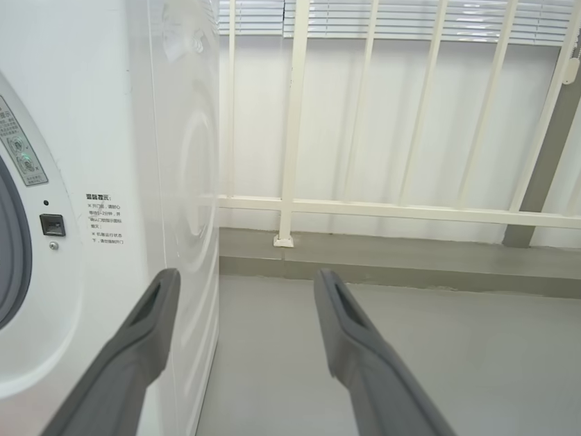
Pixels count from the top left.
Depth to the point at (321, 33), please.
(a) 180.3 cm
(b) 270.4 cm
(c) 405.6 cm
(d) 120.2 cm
d
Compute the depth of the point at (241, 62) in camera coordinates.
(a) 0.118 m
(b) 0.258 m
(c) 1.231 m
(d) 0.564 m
c
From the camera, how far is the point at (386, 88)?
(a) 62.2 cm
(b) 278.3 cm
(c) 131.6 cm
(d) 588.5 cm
c
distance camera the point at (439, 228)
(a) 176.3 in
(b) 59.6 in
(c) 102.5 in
b
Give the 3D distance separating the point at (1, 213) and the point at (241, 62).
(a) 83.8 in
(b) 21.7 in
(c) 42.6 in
c
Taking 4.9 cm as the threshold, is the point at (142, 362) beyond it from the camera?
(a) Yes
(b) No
a
